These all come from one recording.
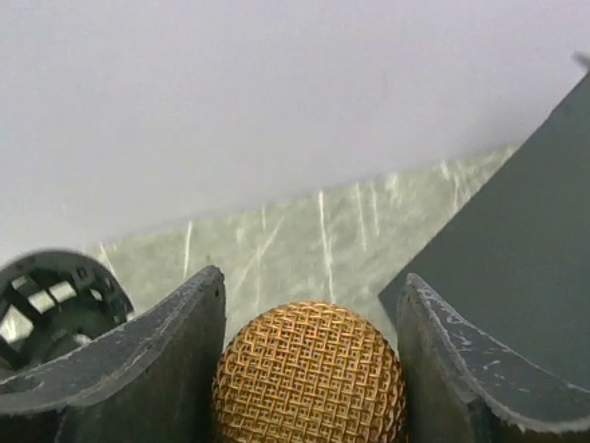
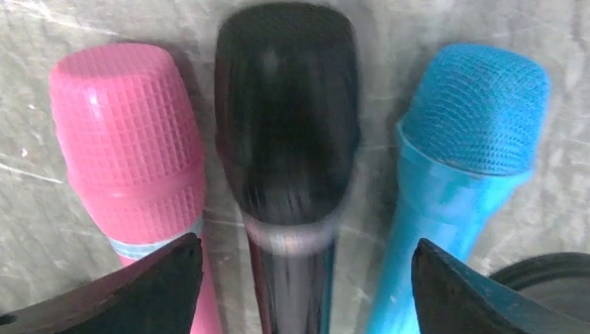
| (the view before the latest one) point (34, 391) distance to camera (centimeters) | 7.5 |
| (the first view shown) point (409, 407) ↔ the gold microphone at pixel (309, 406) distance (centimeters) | 2.2 |
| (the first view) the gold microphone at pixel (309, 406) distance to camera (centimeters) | 11.9 |
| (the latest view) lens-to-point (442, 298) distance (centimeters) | 10.5 |
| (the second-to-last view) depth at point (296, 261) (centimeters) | 61.5 |
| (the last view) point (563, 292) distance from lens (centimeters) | 21.0 |
